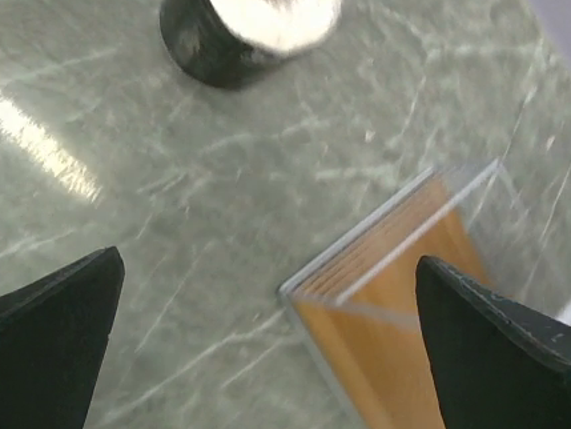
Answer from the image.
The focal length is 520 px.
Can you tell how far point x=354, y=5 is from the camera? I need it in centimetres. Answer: 46.5 cm
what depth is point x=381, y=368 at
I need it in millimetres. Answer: 457 mm
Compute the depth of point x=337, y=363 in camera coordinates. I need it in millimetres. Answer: 436 mm
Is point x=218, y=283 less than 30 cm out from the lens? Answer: No
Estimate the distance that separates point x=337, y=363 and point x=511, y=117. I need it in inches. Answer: 12.9 in
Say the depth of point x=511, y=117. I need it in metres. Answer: 0.559 m
